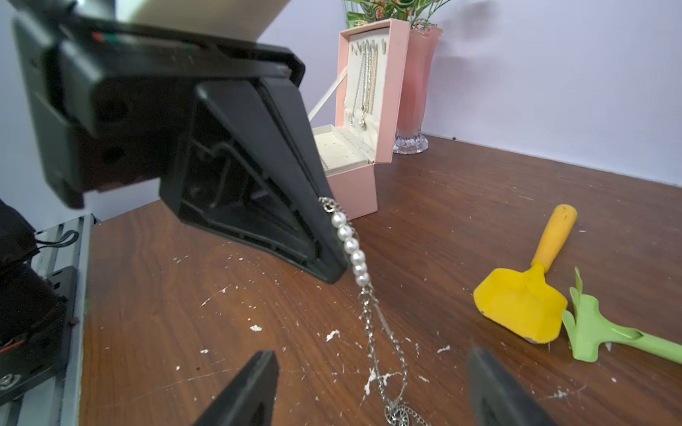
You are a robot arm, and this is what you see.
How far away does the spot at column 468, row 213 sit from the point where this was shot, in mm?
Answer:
399
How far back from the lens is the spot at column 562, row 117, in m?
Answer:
0.463
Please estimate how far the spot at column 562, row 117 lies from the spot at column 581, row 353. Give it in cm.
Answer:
43.2
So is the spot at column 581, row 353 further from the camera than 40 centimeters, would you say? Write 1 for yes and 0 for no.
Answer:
0
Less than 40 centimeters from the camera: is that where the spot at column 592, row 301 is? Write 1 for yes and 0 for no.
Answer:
1
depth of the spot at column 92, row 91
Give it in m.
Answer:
0.081
